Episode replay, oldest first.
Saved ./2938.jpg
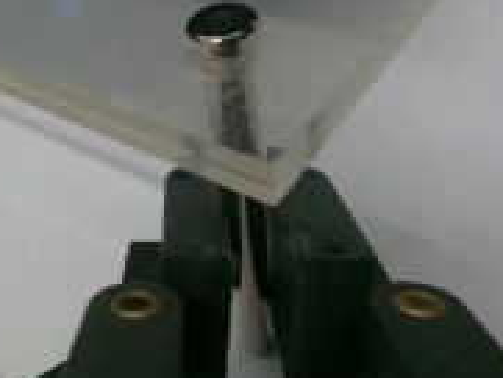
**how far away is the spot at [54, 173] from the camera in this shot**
It's roughly 5.9 inches from the lens.

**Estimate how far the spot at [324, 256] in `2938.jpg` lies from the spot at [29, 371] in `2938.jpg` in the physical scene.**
Around 2.9 inches, point to point.

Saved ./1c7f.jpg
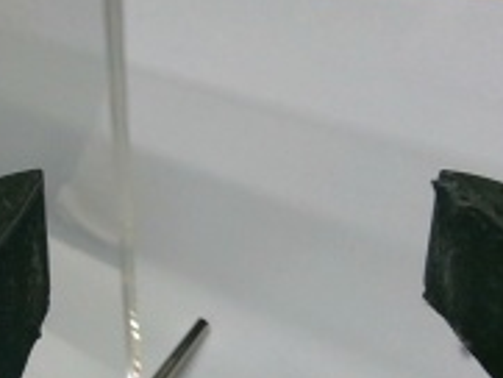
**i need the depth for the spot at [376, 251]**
Somewhere near 11.0 inches.

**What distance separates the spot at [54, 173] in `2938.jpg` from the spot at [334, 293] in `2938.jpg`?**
Just about 3.9 inches.

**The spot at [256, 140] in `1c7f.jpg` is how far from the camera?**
About 13.3 inches.

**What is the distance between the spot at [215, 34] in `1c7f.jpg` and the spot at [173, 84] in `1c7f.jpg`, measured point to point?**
Looks like 2.5 inches.

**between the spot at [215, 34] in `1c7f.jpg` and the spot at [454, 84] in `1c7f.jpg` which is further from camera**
I'd go with the spot at [215, 34] in `1c7f.jpg`.

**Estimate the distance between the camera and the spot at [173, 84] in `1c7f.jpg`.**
Approximately 15.0 inches.

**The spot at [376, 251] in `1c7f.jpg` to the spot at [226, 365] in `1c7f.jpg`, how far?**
~3.4 inches

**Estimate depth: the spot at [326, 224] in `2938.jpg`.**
3.1 inches, roughly.

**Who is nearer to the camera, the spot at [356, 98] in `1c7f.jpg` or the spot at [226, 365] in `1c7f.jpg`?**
Should be the spot at [226, 365] in `1c7f.jpg`.

